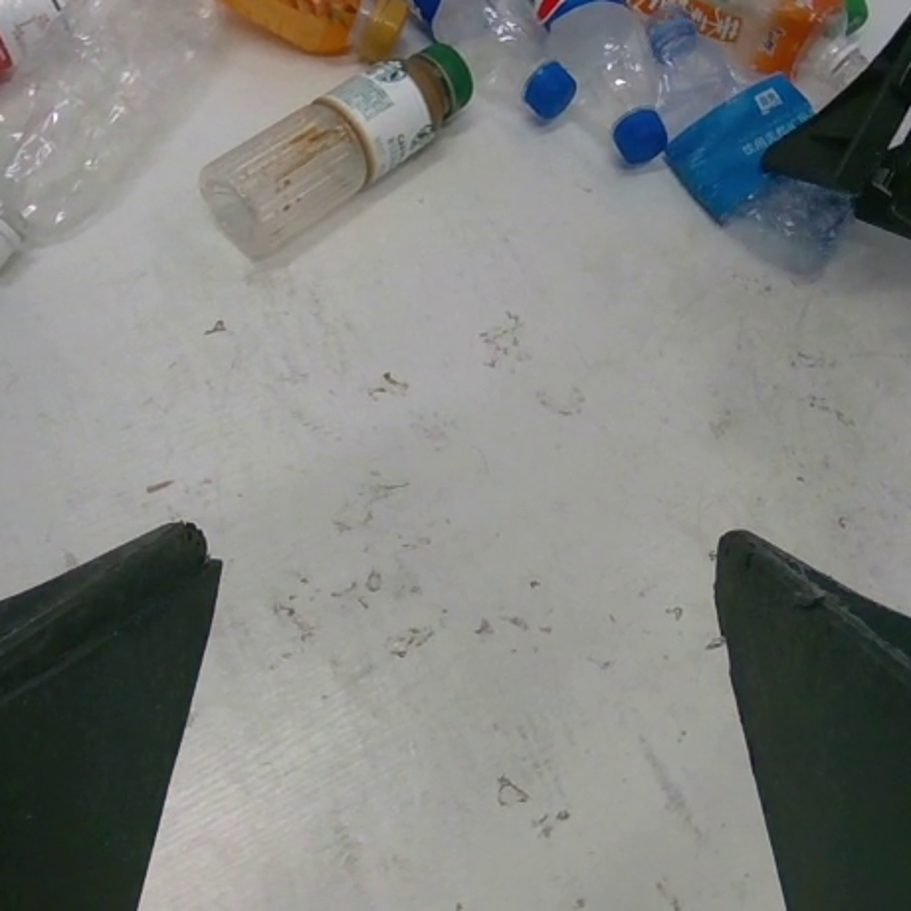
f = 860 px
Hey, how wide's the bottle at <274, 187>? 52 mm
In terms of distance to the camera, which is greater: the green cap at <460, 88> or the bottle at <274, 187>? the green cap
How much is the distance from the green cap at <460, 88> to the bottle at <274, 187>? 138 mm
